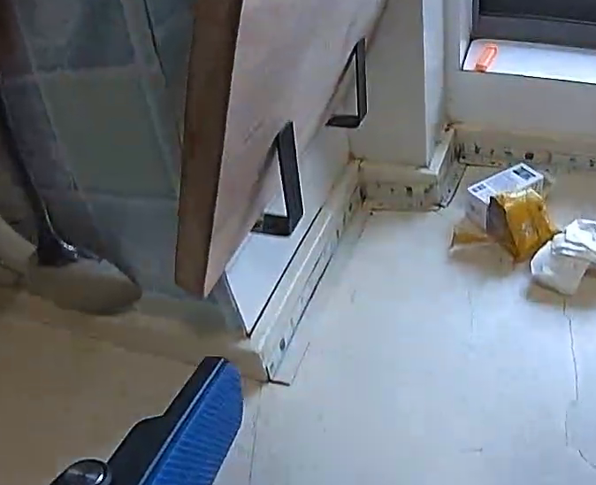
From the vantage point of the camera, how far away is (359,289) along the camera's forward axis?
0.512 m

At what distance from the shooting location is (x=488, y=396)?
0.398m

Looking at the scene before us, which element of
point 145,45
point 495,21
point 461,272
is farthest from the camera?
point 495,21

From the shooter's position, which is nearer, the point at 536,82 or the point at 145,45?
the point at 145,45

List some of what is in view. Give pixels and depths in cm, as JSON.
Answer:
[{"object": "bench", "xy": [425, 401], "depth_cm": 40.8}]

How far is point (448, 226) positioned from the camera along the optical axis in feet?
1.822

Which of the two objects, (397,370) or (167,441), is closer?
(167,441)

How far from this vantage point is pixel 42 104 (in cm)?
34.3

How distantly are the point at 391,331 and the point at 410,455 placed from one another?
12.2 cm

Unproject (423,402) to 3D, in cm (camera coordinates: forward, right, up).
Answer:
(40.8, 9.4, -12.6)

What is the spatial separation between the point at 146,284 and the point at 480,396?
0.283m

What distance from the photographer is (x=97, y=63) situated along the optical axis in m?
0.305

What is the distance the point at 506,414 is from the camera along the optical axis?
0.382 m

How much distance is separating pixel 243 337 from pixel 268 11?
11.14 inches

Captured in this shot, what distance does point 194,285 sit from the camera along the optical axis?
32.2 centimetres

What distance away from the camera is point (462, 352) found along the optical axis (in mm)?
435

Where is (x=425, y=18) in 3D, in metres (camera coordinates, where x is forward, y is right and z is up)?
(0.480, 0.115, 0.215)

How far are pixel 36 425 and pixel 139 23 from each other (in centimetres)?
36.9
